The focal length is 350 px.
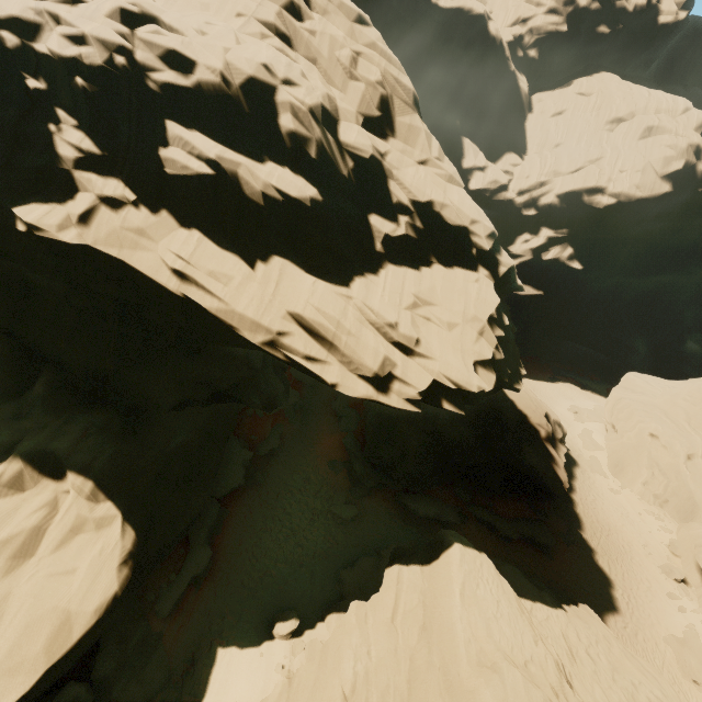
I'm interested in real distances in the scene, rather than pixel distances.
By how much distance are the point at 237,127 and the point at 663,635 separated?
37.3 metres

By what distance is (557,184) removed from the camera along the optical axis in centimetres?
4994

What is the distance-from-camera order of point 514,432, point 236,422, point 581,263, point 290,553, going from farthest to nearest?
point 581,263
point 514,432
point 236,422
point 290,553

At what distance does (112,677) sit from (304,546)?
9867mm

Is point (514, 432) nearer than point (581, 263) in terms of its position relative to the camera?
Yes

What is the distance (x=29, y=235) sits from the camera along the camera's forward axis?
1158cm

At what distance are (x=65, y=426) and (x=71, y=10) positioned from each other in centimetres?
1457

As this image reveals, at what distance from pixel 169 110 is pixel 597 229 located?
57848 mm

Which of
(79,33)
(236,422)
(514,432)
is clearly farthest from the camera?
(514,432)

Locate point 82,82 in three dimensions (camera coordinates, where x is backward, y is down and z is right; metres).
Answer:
(-11.65, -8.90, -8.90)

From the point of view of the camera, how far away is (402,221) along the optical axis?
1566cm

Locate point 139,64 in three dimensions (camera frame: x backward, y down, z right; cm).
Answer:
(-1195, -977, -719)

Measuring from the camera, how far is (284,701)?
1263cm

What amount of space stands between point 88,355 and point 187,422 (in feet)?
17.7

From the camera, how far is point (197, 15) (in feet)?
43.4

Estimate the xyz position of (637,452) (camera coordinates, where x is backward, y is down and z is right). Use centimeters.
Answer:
(-3391, 980, 2771)

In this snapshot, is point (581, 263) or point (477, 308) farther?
point (581, 263)

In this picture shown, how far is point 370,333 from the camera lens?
1320 centimetres

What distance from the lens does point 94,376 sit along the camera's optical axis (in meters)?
14.8

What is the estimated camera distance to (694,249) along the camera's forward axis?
5425 cm

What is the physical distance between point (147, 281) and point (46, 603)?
10626mm

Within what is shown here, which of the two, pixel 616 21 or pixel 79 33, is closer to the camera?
pixel 79 33

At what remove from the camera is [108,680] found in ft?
41.6
